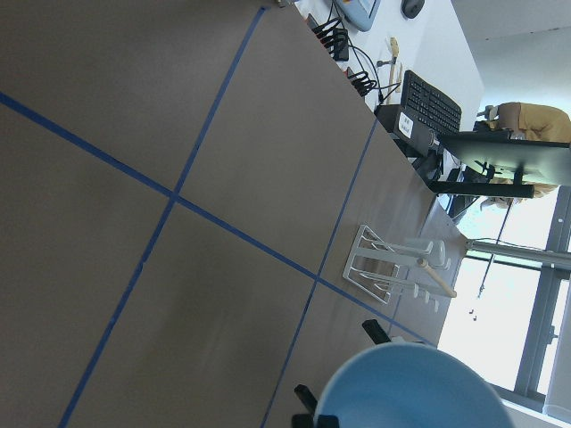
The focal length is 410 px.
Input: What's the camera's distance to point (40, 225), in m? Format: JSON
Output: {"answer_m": 0.47}
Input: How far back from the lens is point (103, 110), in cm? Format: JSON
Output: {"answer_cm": 51}
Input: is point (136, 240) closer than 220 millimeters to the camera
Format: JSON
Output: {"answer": false}
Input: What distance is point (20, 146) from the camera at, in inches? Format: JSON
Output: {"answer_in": 18}
